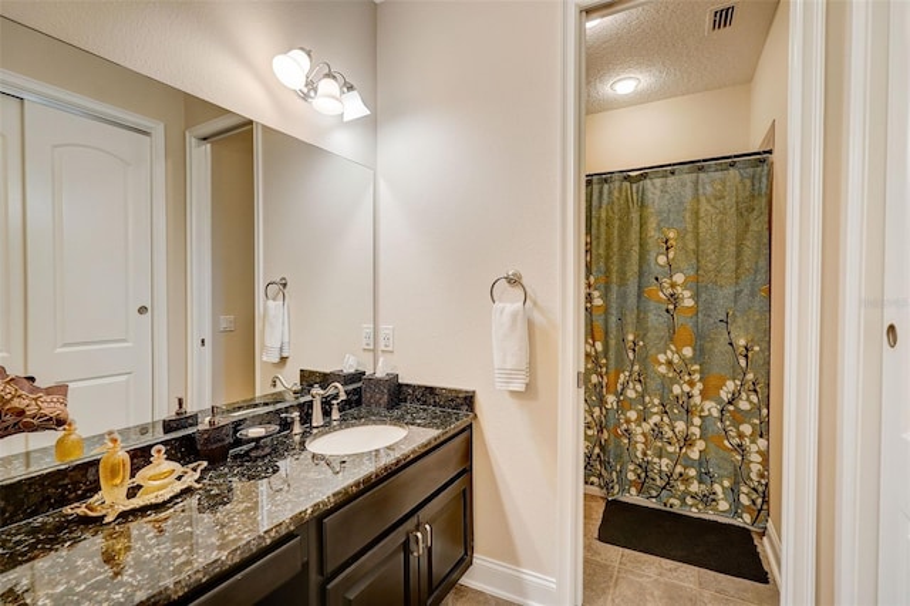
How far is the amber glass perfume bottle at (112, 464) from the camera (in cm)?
92.2
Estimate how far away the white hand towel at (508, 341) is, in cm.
159.0
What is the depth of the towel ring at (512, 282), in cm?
164.8
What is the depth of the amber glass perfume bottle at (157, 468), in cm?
99.2
